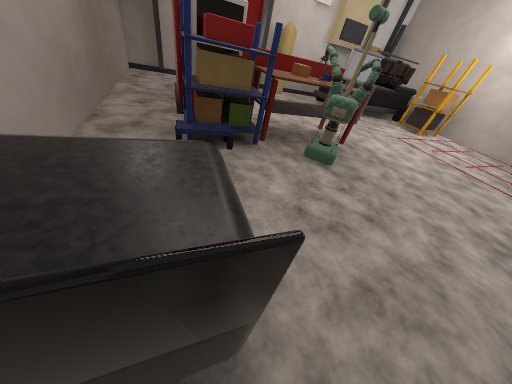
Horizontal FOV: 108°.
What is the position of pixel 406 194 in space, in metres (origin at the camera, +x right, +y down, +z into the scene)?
(1.973, 0.033, 2.453)

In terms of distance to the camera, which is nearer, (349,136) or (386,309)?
(386,309)

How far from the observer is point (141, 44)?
15.660 ft

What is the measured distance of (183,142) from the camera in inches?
40.01

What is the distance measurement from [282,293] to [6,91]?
7.304 feet

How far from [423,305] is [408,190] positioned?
5.862 feet

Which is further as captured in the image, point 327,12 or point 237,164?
point 327,12

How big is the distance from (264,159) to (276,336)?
187.8 centimetres

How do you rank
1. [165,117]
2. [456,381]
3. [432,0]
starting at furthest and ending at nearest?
[432,0], [165,117], [456,381]

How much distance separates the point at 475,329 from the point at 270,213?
1.53m

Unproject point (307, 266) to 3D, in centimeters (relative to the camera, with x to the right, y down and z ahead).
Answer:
(36.4, 52.6, 132.1)

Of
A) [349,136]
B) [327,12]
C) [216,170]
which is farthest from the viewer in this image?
[327,12]

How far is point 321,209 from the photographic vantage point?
1856 millimetres

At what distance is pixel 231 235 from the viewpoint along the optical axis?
0.60 meters

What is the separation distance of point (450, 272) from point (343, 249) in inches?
36.22

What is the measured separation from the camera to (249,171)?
2.14 metres

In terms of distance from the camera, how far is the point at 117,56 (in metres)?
3.91

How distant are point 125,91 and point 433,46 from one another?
906.6 cm

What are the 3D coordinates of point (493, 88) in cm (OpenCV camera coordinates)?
(635.8, -277.1, 500.9)

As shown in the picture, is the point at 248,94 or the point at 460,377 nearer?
the point at 460,377

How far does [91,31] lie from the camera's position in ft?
8.78

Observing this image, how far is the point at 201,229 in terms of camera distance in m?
0.60

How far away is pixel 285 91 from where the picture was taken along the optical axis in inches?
262.92
